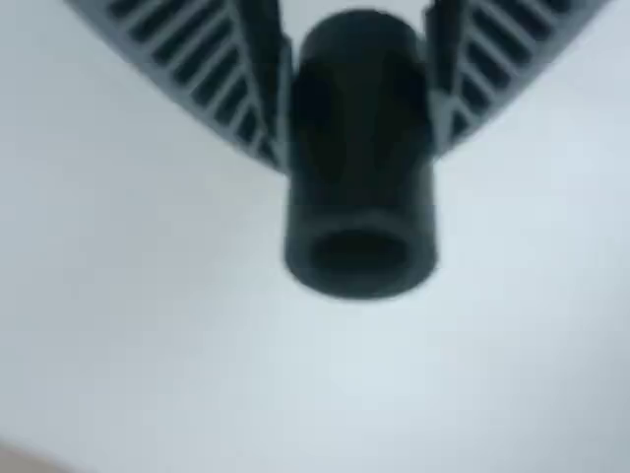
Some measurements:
Checking: how far is the point at x=450, y=401 from my camera right now, in cm? Leave out the unit.
24.7
is the point at x=536, y=117 closer than 50 centimeters to the camera
yep
Distance, the point at x=536, y=117 to the point at x=421, y=394, in cm? Leave out the unit.
19.8
depth from camera for the point at x=441, y=421
I need it in cm. Leave out the unit.
24.4
From where this photo was taken, how far away is the point at x=412, y=454, in cm? Leave out the unit.
23.9
From the camera, how far is the point at x=421, y=394, in cm? Leave out the unit.
24.6
What's the distance between the point at x=412, y=454 and the point at x=538, y=440, in cm? Leave out the unit.
7.2
